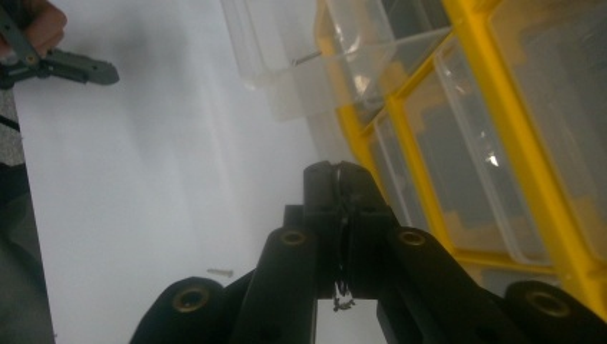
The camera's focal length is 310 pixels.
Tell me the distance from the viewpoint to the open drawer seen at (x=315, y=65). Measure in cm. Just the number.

15.2

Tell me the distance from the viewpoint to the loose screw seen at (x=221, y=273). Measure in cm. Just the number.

31.3

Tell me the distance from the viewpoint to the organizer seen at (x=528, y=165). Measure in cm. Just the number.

13.2

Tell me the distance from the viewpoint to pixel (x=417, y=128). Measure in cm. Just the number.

21.9

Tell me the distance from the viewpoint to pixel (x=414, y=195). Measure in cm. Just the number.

23.5

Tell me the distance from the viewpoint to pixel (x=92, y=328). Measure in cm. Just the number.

29.5

